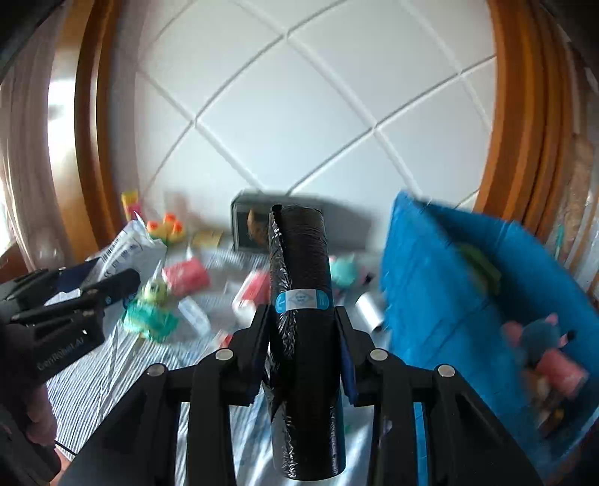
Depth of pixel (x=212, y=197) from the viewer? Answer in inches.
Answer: around 30.2 inches
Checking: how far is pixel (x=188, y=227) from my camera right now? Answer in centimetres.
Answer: around 84.0 centimetres
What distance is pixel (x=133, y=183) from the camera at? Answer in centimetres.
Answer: around 74.4 centimetres
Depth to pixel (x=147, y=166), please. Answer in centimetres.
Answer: around 70.6 centimetres
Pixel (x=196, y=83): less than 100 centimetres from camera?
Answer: yes
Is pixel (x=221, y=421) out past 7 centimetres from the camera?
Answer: no
